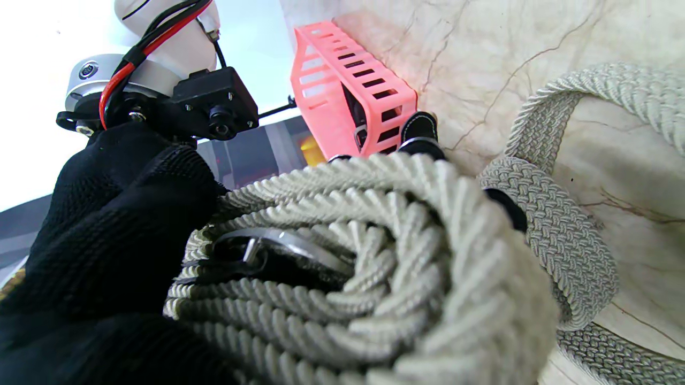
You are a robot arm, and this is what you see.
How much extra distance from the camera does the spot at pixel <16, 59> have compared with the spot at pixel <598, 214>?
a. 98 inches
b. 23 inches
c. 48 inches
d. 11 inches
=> b. 23 inches
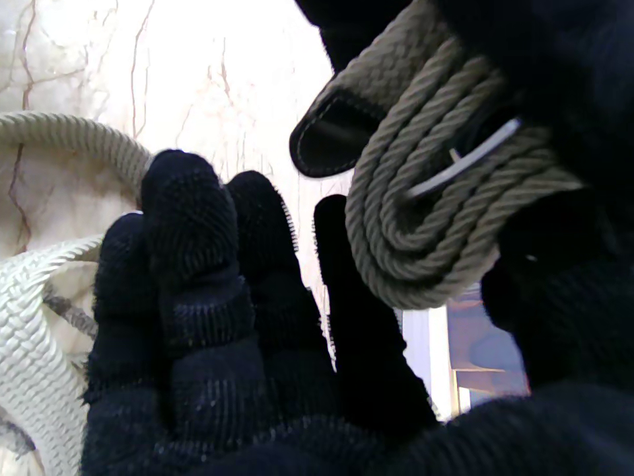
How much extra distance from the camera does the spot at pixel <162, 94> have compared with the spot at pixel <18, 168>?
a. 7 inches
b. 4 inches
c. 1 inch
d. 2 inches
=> b. 4 inches
